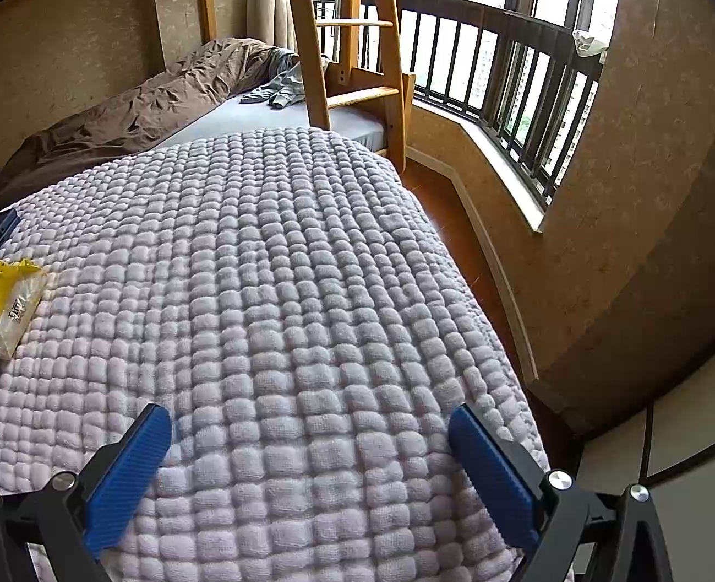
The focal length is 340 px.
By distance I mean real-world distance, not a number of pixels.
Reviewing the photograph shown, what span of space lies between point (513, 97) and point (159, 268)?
166.7 cm

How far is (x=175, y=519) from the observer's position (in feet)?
0.236

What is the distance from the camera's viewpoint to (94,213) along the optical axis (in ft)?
0.519

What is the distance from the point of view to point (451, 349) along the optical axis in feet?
0.396

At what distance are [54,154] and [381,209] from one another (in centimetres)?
155.1

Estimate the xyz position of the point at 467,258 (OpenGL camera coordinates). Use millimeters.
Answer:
(458, 140, -1355)

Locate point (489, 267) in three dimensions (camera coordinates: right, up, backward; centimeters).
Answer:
(54.8, 10.3, -133.1)

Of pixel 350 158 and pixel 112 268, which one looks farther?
pixel 350 158

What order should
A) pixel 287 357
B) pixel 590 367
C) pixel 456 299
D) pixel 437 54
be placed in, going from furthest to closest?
pixel 437 54 → pixel 590 367 → pixel 456 299 → pixel 287 357

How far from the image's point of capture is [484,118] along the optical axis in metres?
1.511

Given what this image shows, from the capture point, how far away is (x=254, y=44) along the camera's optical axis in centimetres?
142.2

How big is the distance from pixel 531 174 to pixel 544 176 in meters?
0.060

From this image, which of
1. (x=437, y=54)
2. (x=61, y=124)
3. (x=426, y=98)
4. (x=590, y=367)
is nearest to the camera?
(x=590, y=367)

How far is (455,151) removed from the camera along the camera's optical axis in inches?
62.99

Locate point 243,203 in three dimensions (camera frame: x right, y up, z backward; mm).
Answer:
(-59, 47, -167)

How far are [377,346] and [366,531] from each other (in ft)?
0.206

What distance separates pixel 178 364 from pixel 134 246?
0.256 ft

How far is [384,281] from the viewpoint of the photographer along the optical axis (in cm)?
13.9

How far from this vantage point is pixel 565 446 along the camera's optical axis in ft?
2.854

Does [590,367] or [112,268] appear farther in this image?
[590,367]

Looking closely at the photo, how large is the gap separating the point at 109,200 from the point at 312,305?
15.8 cm

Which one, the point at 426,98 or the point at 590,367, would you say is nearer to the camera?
the point at 590,367

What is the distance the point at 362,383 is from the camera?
109 millimetres
